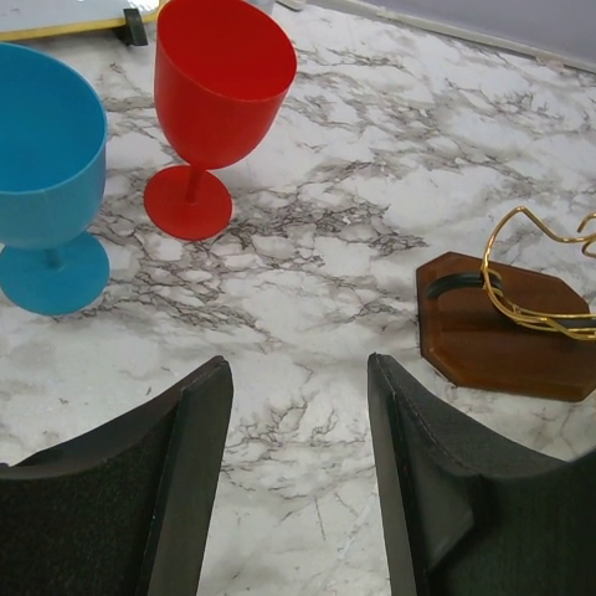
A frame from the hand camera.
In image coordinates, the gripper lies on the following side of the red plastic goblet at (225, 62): right.
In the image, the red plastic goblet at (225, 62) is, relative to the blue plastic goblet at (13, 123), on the right.
